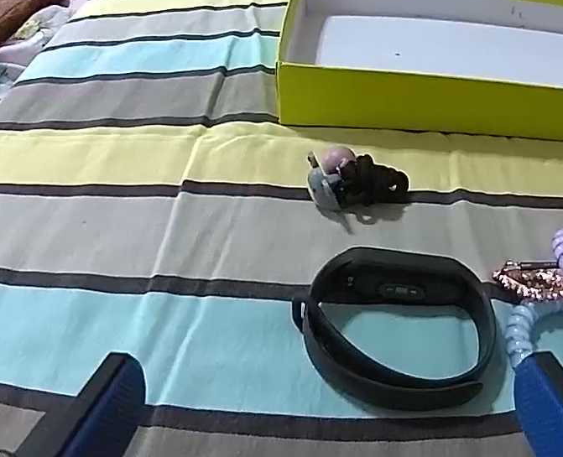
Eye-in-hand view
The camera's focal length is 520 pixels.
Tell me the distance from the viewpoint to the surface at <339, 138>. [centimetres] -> 24.3cm
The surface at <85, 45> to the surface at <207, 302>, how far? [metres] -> 0.253m
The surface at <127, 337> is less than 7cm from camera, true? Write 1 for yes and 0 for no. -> 0
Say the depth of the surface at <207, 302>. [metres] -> 0.181m
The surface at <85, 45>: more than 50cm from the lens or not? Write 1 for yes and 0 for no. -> 0
